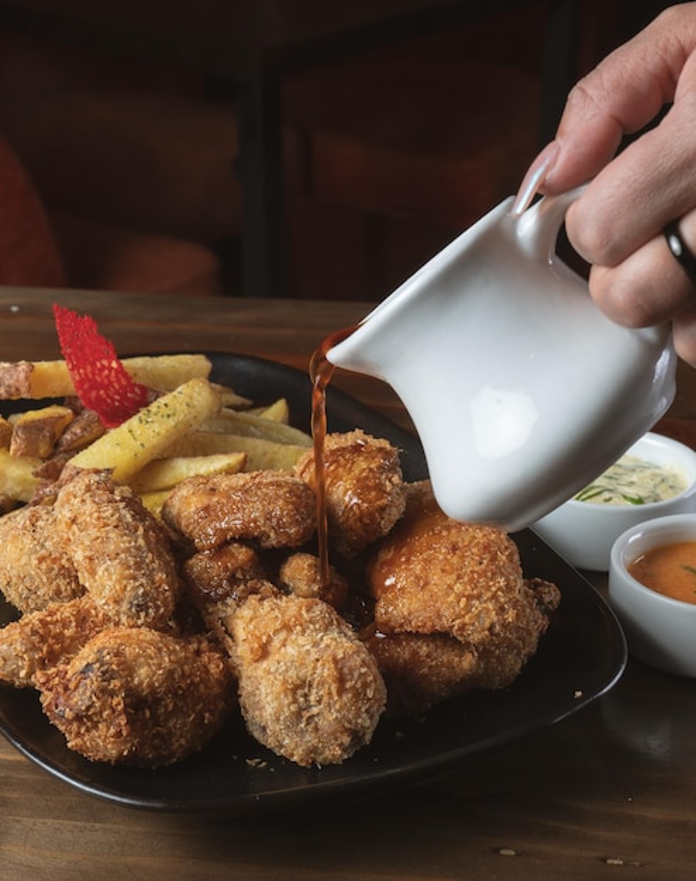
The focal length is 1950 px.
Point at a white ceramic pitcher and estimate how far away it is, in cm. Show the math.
Pixel: (513, 370)
Opposite edges: (434, 258), (589, 480)
Apparent span = sqrt((589 - 434)^2 + (480 - 258)^2) = 271 px
Real span ≈ 8.0 cm
Distance from the camera = focal length * real span / apparent span = 1950 * 8.0 / 271 = 57.6 cm
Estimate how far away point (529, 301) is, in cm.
57.6
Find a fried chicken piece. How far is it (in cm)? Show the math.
Pixel: (458, 594)
Opposite edges: (396, 527), (523, 664)
Apparent span = sqrt((523 - 396)^2 + (664 - 527)^2) = 187 px
Real span ≈ 6.4 cm
Distance from the camera = focal length * real span / apparent span = 1950 * 6.4 / 187 = 66.7 cm
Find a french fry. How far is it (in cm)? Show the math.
Pixel: (151, 431)
Opposite edges: (81, 467), (217, 390)
Apparent span = sqrt((217 - 81)^2 + (467 - 390)^2) = 156 px
Real span ≈ 6.4 cm
Distance from the camera = focal length * real span / apparent span = 1950 * 6.4 / 156 = 80.0 cm
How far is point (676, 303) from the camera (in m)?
0.548
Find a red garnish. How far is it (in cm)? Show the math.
Pixel: (97, 369)
Opposite edges: (57, 304), (128, 418)
Apparent span = sqrt((128 - 57)^2 + (418 - 304)^2) = 134 px
Real span ≈ 5.8 cm
Distance from the camera = focal length * real span / apparent span = 1950 * 5.8 / 134 = 84.4 cm
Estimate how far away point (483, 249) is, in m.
0.571
